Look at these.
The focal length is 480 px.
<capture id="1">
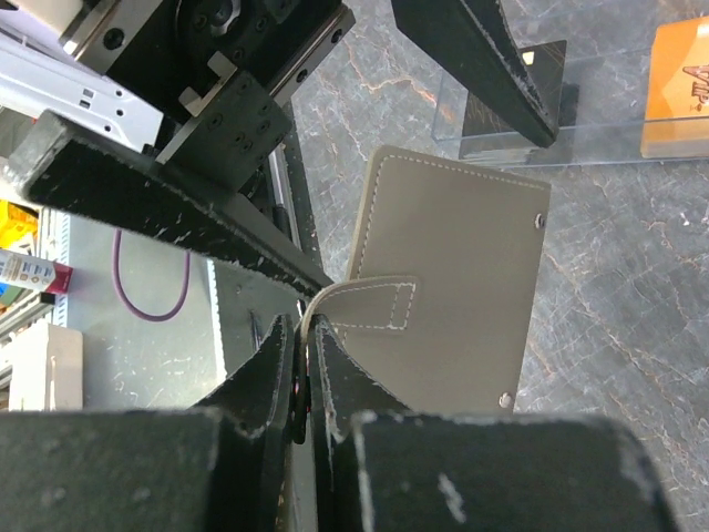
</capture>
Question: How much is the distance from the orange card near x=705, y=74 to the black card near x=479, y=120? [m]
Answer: ~0.143 m.

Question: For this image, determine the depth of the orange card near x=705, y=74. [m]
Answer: ~0.331 m.

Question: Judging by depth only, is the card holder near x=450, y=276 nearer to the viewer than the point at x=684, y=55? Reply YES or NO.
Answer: YES.

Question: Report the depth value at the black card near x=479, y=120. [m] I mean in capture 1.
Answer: ~0.402 m.

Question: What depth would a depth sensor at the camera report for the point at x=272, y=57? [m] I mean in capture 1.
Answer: ~0.175 m.

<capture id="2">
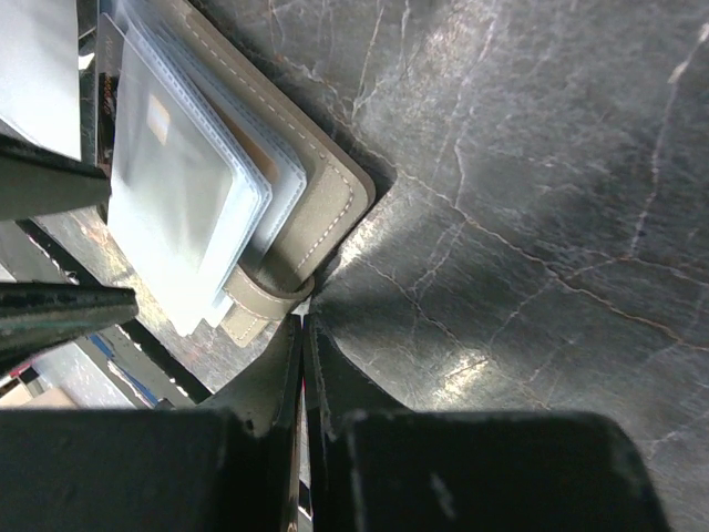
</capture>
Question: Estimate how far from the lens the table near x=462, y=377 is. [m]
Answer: ~0.124 m.

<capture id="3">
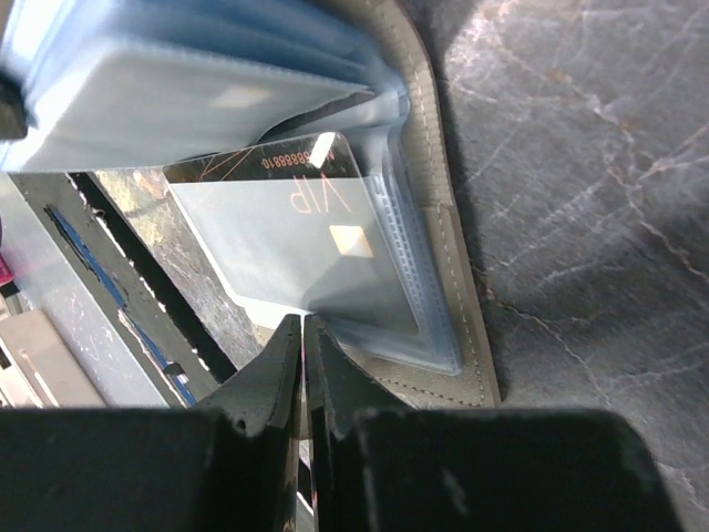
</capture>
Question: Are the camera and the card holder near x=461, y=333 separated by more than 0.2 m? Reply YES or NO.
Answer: NO.

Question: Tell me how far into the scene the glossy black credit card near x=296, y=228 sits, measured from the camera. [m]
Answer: ~0.132 m.

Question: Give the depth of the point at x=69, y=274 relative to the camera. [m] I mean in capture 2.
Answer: ~0.304 m.

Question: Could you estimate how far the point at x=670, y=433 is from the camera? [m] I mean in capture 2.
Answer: ~0.097 m.

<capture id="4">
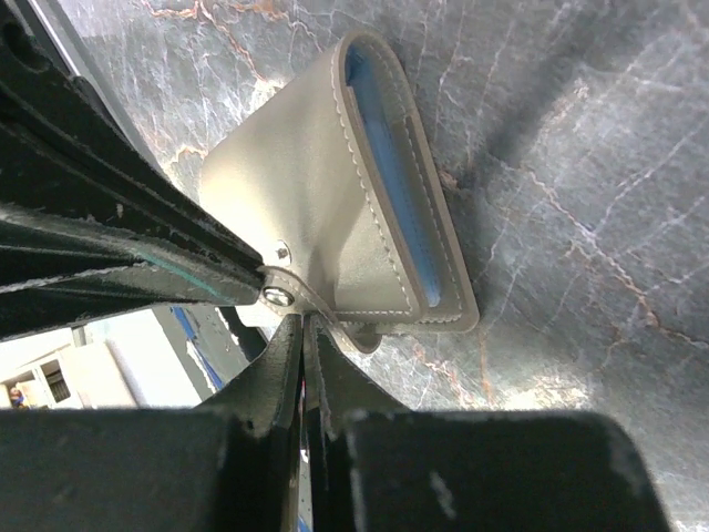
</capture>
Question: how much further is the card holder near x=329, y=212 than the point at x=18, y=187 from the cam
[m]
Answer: ~0.047 m.

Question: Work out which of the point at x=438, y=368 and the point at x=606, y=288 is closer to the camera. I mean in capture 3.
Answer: The point at x=606, y=288.

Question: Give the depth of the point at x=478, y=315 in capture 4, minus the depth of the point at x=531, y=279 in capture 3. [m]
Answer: 0.028 m.

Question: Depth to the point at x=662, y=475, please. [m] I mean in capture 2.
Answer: ~0.104 m.

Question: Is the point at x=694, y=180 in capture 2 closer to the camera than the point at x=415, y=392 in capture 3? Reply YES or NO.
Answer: YES.

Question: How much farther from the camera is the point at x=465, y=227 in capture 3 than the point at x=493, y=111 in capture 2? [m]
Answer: 0.024 m.

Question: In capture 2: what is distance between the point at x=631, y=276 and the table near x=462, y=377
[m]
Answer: ~0.051 m.

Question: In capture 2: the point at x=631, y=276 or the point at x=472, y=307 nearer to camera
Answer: The point at x=631, y=276.

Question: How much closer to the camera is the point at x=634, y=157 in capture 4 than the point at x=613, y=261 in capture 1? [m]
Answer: 0.268 m.

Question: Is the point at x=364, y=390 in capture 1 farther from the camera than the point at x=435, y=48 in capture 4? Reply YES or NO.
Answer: NO.

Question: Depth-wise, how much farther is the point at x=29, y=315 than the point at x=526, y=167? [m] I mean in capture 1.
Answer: ~0.373 m.

